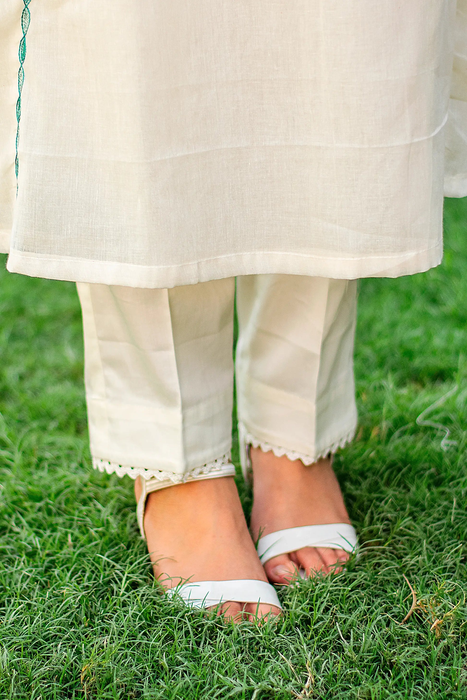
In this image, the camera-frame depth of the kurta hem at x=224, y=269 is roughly 1032 mm.
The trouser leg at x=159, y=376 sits 1131 mm from the camera.
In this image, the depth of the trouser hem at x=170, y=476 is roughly 1158 mm.
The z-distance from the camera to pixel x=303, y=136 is 1004 mm.
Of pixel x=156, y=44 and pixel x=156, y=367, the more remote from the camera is pixel x=156, y=367.
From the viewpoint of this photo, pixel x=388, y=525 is 1294 mm away.
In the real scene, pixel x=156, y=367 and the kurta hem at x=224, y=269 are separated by 158 mm, point to point.
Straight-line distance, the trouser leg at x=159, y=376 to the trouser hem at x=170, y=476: 117 mm.
